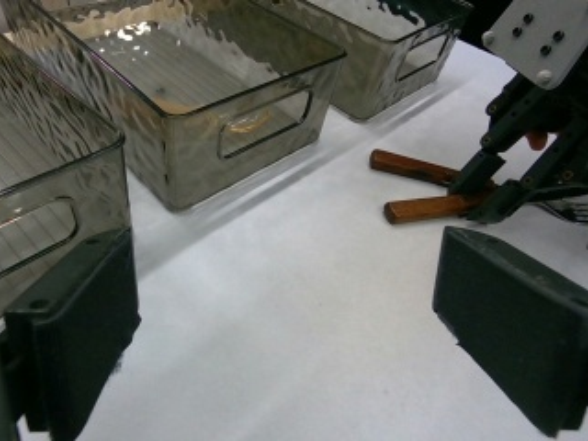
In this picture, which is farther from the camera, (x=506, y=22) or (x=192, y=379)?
(x=506, y=22)

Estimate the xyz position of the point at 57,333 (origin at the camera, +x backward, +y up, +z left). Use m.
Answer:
(-0.060, -0.018, 0.038)

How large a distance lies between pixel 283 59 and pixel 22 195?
0.779ft

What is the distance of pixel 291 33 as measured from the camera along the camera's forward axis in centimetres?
31.3

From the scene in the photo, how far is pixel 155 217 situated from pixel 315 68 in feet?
0.471

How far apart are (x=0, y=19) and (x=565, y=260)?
1.588 feet

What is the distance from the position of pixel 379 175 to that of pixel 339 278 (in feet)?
0.366

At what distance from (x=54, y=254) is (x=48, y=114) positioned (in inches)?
3.98

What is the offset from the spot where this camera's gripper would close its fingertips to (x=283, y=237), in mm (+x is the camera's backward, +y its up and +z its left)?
(-148, -4, 6)

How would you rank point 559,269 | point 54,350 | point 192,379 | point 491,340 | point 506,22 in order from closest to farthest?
point 54,350 < point 491,340 < point 192,379 < point 506,22 < point 559,269

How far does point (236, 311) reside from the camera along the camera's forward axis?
0.220 metres

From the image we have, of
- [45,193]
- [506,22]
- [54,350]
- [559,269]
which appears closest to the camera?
[54,350]

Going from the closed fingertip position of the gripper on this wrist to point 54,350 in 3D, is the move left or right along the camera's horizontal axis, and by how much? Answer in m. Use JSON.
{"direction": "left", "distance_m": 0.037}

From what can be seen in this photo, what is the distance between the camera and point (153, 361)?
0.630ft

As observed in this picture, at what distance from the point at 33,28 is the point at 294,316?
0.935ft

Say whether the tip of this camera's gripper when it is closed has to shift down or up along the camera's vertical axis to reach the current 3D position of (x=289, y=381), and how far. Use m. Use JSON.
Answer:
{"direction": "down", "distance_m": 0.073}

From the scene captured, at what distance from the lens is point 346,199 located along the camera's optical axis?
11.76 inches

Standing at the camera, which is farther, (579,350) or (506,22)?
(506,22)

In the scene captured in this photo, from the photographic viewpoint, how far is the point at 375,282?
25.3cm

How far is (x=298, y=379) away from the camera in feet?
0.662

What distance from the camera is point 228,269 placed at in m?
0.238

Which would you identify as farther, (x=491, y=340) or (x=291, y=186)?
(x=291, y=186)

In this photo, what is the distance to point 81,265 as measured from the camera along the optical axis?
7.5 cm

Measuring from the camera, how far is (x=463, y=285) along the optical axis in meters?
0.090

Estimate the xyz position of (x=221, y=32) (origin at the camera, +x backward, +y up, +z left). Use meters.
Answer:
(-0.368, 0.177, 0.068)

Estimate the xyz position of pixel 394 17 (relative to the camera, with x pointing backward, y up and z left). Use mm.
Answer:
(-452, 225, -110)

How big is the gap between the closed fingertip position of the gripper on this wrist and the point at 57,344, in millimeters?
66
